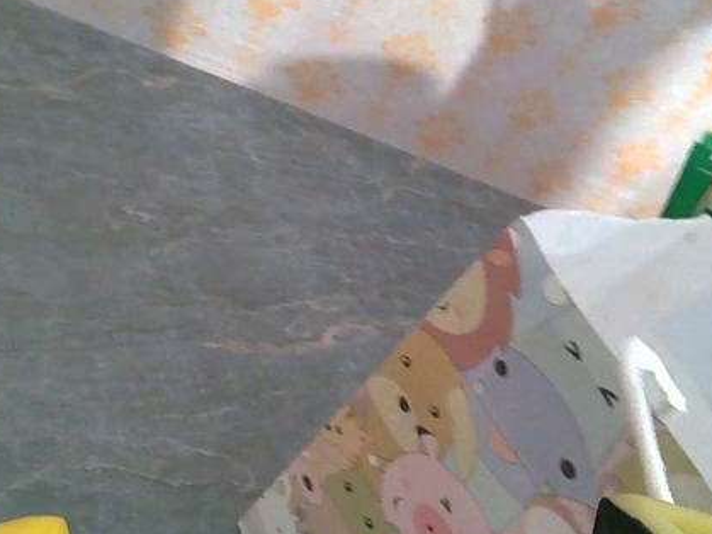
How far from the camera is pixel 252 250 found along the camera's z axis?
526mm

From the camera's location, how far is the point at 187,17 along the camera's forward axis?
614 mm

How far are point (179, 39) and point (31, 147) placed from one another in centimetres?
20.2

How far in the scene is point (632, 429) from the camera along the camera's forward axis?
0.587ft

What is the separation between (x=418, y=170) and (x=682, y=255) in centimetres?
45.6

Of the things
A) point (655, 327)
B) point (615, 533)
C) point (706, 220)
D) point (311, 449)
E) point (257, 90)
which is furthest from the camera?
point (257, 90)

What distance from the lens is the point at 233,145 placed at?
59.8 centimetres

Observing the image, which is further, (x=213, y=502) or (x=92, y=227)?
(x=92, y=227)

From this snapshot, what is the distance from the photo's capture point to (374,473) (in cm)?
27.8

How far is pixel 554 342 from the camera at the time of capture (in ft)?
0.653

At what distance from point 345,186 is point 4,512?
16.01 inches

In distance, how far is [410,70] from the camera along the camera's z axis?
66.0 cm

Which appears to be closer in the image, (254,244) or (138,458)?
(138,458)

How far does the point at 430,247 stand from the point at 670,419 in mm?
466

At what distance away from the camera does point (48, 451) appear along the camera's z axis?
35.7 cm

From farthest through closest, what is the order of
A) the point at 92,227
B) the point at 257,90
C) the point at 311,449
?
1. the point at 257,90
2. the point at 92,227
3. the point at 311,449

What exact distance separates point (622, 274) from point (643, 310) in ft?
0.116

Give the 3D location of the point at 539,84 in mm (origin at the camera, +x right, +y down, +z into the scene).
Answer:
(182, -181, 676)

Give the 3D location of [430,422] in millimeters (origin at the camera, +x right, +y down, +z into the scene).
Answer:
(27, 57, 246)

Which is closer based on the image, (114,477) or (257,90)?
(114,477)

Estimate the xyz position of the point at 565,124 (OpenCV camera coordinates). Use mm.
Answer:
(217, -148, 710)

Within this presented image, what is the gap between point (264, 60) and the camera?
0.647 m

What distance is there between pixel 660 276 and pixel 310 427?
0.254 metres
